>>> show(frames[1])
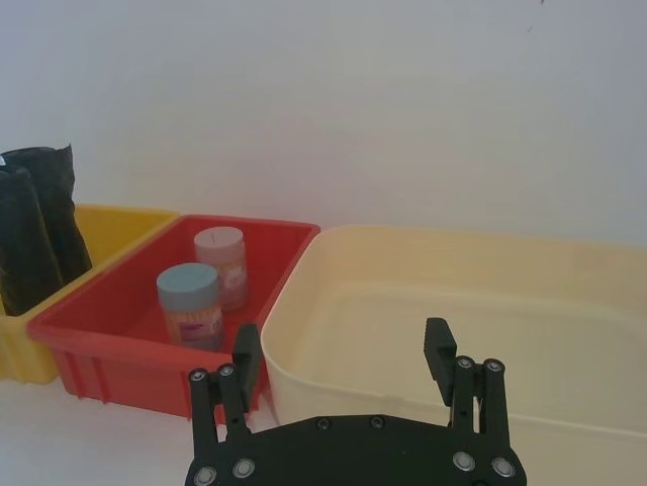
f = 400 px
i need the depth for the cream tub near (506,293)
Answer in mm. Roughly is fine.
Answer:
420 millimeters
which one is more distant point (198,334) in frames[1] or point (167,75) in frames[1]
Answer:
Point (167,75) in frames[1]
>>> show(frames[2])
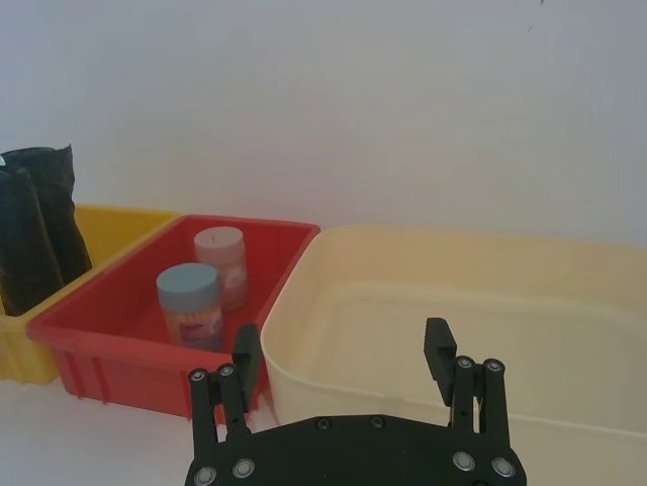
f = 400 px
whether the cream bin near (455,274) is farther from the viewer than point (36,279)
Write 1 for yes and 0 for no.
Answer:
1
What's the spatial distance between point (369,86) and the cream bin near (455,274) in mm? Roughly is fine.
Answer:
227 millimeters
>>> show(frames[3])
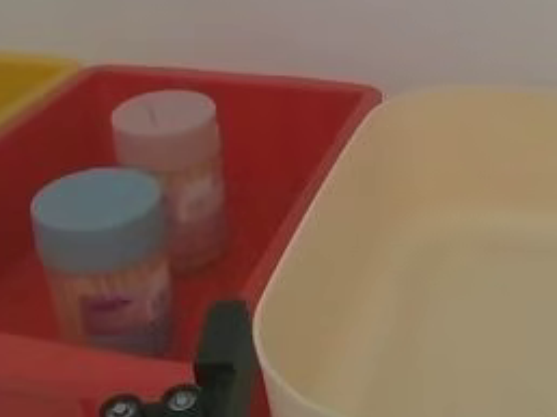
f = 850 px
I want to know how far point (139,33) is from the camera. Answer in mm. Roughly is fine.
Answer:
582 millimeters
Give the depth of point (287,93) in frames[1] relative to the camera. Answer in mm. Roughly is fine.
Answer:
474 millimeters
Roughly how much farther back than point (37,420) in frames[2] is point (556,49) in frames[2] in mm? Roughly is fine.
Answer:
70 millimeters
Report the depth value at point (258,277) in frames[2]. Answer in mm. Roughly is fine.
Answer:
475 millimeters
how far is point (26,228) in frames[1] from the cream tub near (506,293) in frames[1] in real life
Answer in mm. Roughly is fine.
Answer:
469 millimeters
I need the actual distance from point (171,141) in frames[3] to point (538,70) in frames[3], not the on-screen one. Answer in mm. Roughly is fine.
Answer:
229 millimeters
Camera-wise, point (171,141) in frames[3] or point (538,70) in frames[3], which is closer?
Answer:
Point (171,141) in frames[3]
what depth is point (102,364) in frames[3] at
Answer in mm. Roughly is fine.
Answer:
278 millimeters
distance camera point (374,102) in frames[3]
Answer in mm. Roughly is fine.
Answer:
441 millimeters
